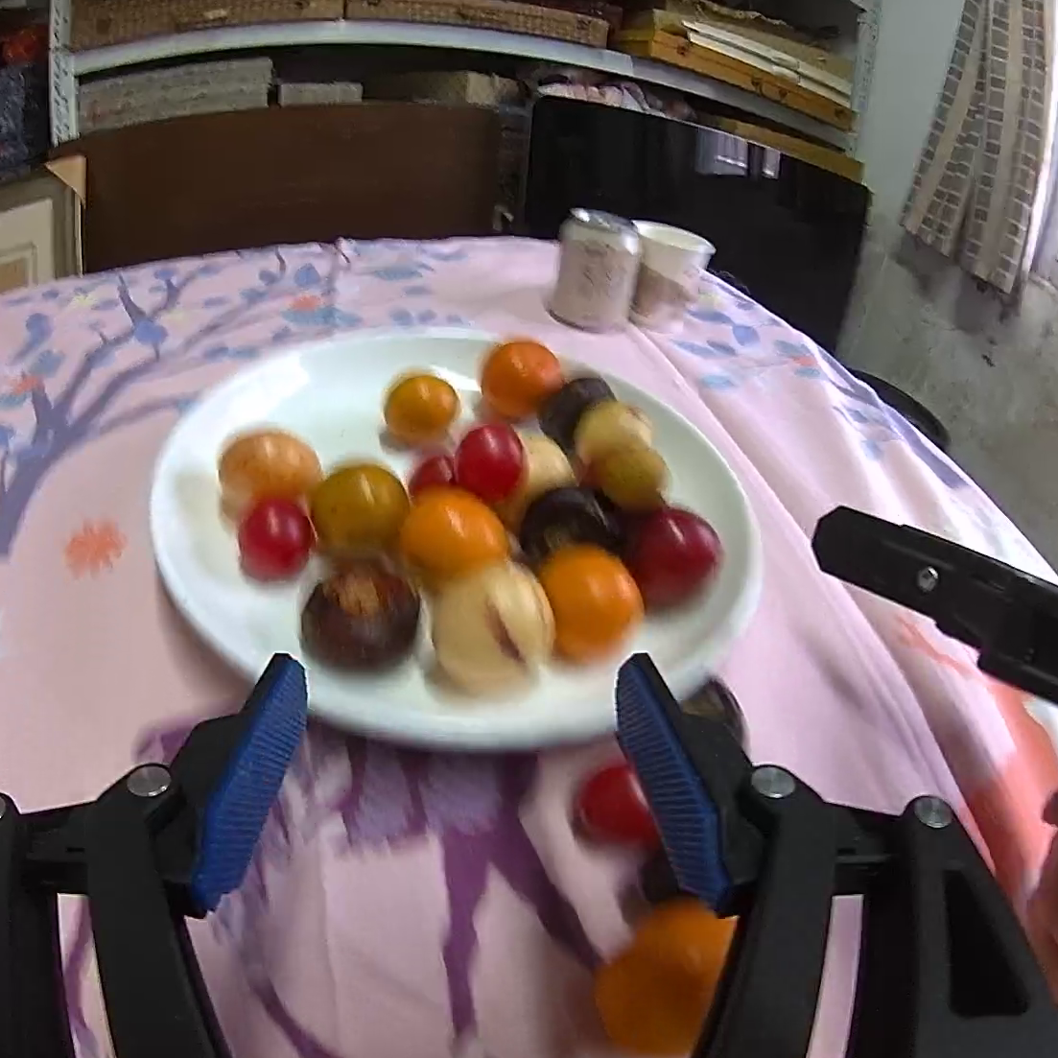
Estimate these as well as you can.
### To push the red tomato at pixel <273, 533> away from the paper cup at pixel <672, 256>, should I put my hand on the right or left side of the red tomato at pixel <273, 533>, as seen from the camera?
Right

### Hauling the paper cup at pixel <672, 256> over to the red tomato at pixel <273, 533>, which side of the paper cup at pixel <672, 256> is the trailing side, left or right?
Right

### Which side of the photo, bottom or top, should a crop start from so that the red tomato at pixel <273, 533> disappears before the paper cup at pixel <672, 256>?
Bottom

